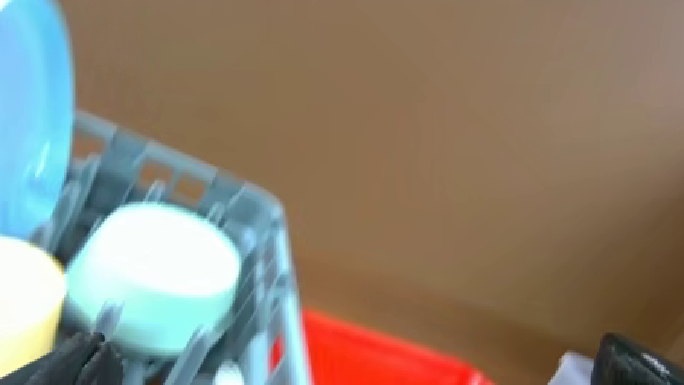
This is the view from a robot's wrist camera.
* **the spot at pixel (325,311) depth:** 605 mm
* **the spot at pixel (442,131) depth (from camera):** 655 mm
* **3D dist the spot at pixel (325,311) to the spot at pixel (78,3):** 436 mm
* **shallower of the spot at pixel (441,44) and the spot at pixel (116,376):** the spot at pixel (116,376)
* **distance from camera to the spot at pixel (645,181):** 753 mm
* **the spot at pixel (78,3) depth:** 517 mm
